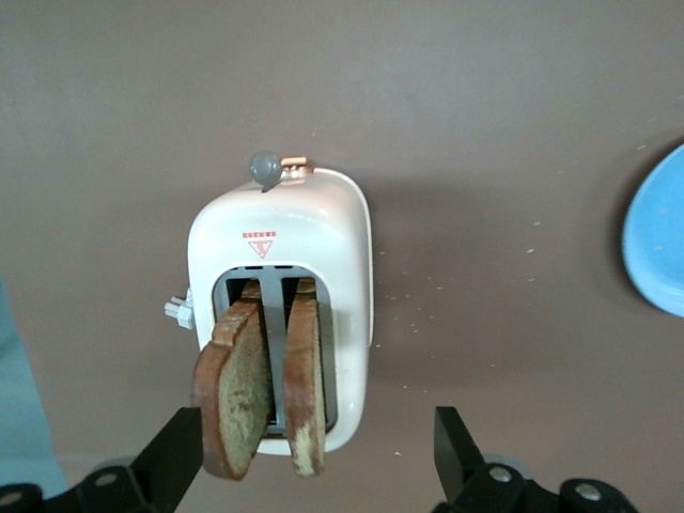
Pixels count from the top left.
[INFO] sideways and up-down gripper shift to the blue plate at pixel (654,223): Right 32.2 centimeters and up 7.7 centimeters.
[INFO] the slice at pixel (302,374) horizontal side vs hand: Left.
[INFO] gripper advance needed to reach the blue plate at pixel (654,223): 25.9 centimeters.
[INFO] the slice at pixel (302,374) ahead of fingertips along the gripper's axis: 8.0 centimeters.
